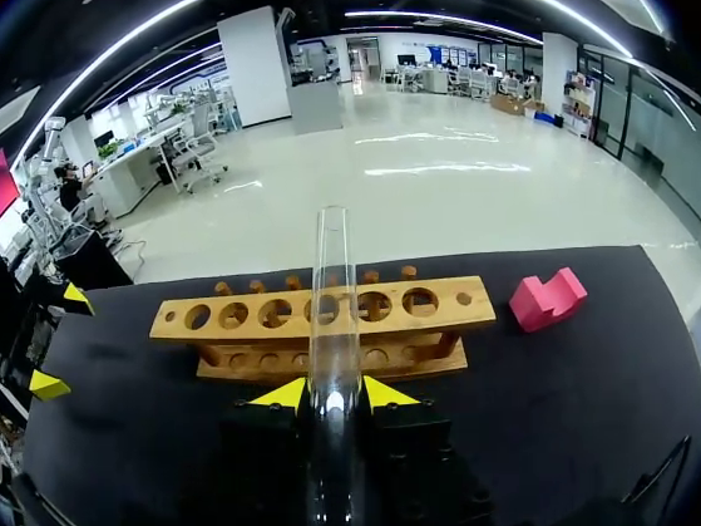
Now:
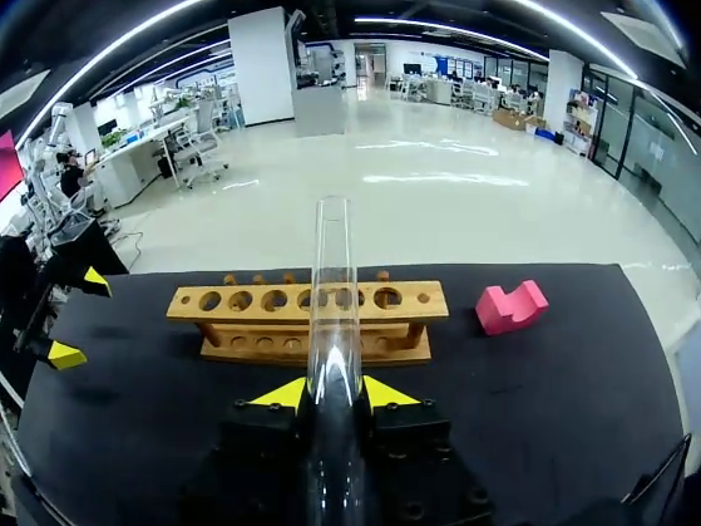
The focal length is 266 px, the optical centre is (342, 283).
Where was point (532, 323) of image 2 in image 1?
[570, 316]
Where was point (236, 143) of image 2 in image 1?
[234, 145]
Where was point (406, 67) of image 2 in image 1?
[400, 58]
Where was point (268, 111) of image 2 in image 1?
[265, 110]
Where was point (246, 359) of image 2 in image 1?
[248, 380]
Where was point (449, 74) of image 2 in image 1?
[444, 63]
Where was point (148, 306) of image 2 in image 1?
[141, 321]
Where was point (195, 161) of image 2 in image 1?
[193, 165]
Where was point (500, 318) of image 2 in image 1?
[541, 313]
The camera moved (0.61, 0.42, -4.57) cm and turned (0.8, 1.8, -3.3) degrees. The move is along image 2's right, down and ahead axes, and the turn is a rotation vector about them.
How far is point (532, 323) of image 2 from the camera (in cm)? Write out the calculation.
Same point in image 1: (570, 316)
Lens distortion: too large to triangulate
Estimated depth ≈ 26.7 cm
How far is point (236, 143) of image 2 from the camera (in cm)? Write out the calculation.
Same point in image 1: (234, 145)
Lens distortion: too large to triangulate
Estimated depth ≈ 349.3 cm
